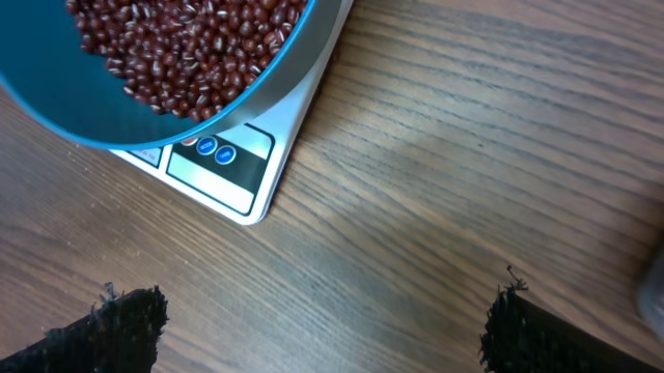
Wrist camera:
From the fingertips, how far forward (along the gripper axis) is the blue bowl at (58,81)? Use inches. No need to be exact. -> That'd be 3 in.
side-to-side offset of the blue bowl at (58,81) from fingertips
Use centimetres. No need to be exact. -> Roughly 13 cm left for the blue bowl at (58,81).
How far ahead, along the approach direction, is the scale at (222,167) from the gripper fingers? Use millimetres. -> 124 mm or so.
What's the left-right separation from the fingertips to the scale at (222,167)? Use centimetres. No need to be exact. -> Roughly 7 cm left.
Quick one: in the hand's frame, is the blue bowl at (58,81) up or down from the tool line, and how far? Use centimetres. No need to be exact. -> For the arm to point straight at the blue bowl at (58,81), its up/down shift in the end effector's frame is 5 cm up.
